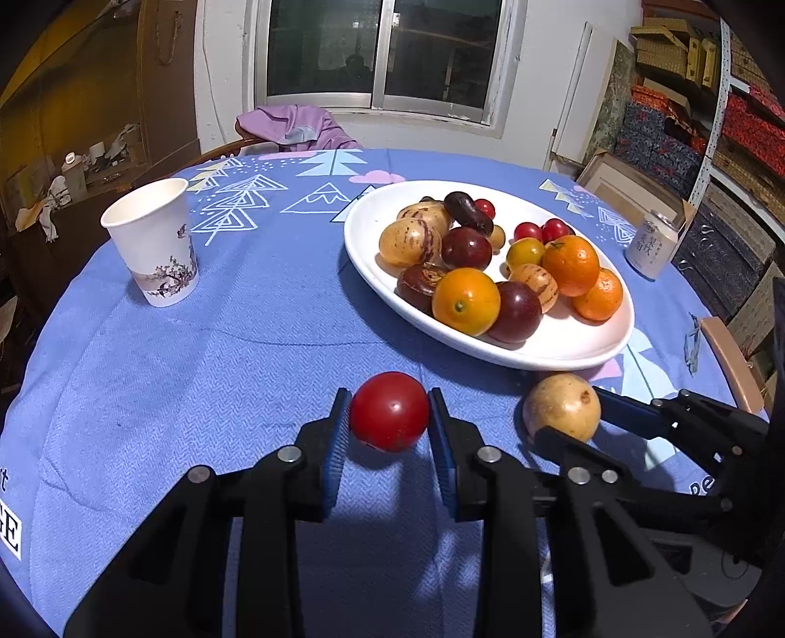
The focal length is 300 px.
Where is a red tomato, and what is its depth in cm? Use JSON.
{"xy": [388, 411], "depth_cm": 10.3}
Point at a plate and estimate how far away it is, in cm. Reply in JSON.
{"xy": [579, 343], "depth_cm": 19.4}
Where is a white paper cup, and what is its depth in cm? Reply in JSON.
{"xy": [152, 240], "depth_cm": 15.0}
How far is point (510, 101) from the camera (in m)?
1.02
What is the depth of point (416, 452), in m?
0.14
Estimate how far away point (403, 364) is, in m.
0.18
